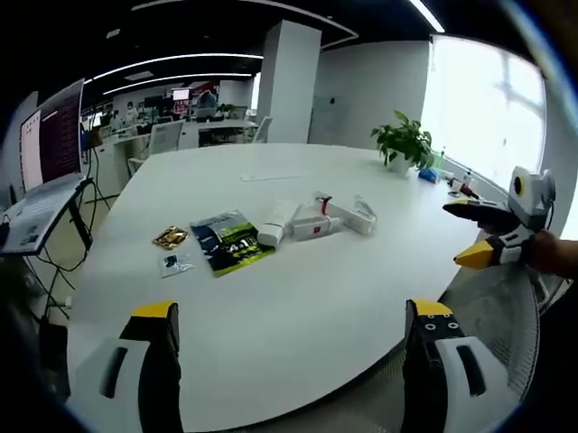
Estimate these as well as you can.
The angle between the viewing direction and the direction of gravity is 58 deg.
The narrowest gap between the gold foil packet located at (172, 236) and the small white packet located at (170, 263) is 0.015 meters.
